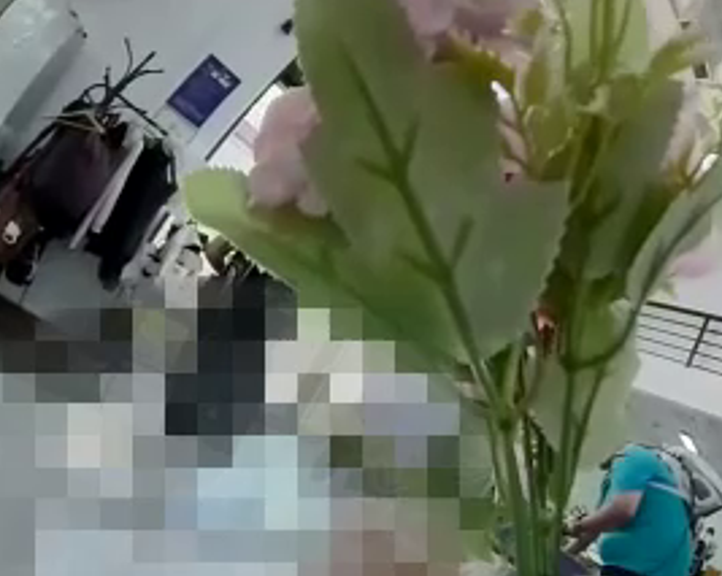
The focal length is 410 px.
Checking: how far is the point at (x=204, y=87) from my camera right now? Round it. around 3.1 m
dist the point at (x=677, y=336) to the point at (x=682, y=523)? Round it. around 4.2 m
Depth estimate for the point at (x=677, y=561), please. Round it. around 1.1 m
How far does the camera sit from the point at (x=682, y=523)? Round it. around 1.2 m
Need depth of the point at (x=623, y=512) from the camera. Round it. around 1.3 m
How long would a straight line from the point at (x=623, y=512) to the point at (x=258, y=63) be? Round it. around 3.8 m
